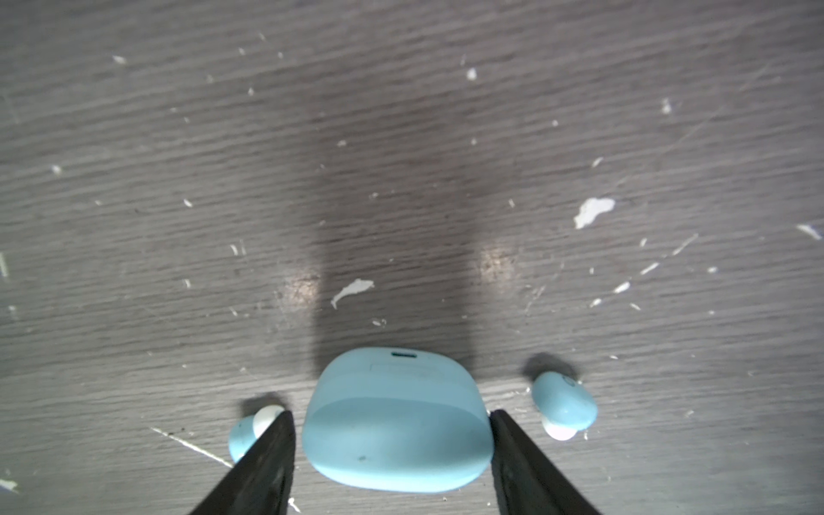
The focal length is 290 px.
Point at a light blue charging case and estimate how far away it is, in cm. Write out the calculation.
Position in the image: (396, 426)
Edge pixels: (307, 412), (490, 427)
Apparent size = √((490 - 307)² + (427 - 412)²) = 184 px
Real size ≈ 5.6 cm
Distance = focal length · real size / apparent size = 290 · 5.6 / 184 = 8.8 cm
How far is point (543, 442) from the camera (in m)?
0.121
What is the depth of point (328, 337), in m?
0.102
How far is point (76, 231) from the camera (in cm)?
8.8
